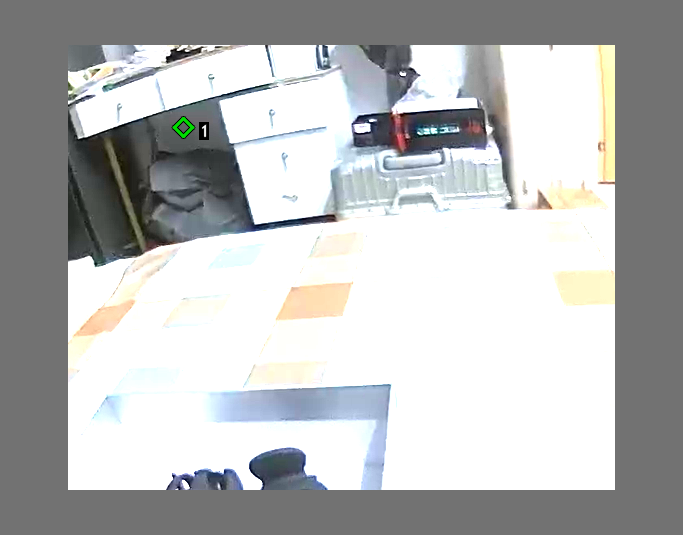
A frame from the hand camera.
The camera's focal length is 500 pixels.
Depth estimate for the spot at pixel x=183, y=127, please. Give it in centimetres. about 206.1 centimetres
